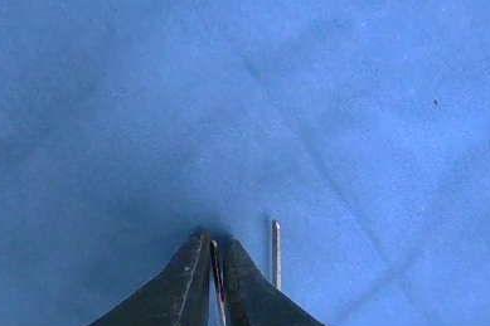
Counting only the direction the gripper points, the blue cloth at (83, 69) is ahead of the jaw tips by 1.5 cm.
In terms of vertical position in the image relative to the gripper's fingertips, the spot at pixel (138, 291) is further down.
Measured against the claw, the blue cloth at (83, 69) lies left.
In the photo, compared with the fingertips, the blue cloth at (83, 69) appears higher.
